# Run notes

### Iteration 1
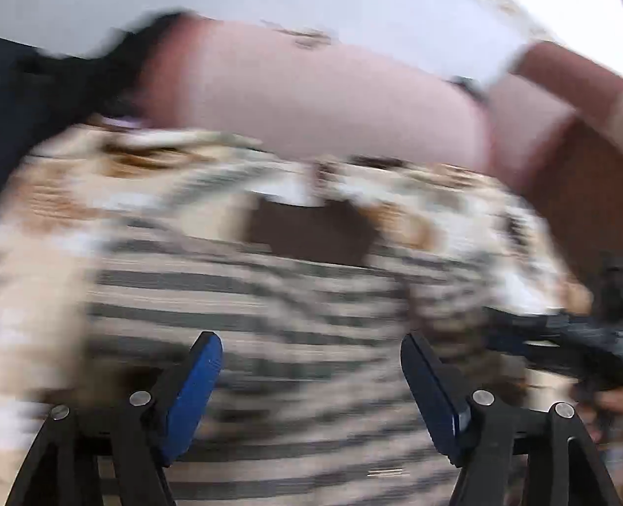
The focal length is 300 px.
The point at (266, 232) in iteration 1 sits 0.309 m from the camera.
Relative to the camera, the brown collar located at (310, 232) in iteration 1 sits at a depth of 0.341 m.

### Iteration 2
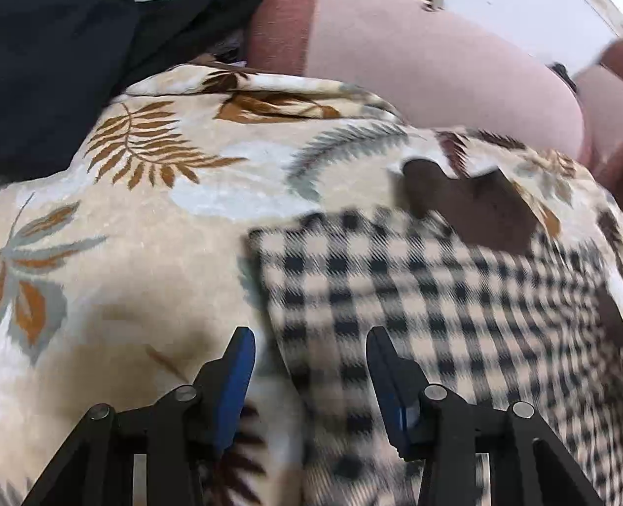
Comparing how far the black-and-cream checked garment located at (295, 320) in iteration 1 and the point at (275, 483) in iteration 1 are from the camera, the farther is the black-and-cream checked garment located at (295, 320) in iteration 1.
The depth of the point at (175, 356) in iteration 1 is 0.202 m.
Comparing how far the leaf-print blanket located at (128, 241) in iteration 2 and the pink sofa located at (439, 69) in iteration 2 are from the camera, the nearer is the leaf-print blanket.
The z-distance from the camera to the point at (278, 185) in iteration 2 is 0.259 m.
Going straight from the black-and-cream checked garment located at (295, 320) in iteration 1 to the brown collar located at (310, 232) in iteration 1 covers 0.122 m.
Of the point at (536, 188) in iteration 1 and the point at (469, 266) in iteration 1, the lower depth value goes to the point at (469, 266) in iteration 1.
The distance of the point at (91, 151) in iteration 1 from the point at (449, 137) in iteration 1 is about 0.657 m.
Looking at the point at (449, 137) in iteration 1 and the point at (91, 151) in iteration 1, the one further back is the point at (449, 137) in iteration 1.
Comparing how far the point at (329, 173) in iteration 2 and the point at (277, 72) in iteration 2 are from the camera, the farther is the point at (277, 72) in iteration 2.
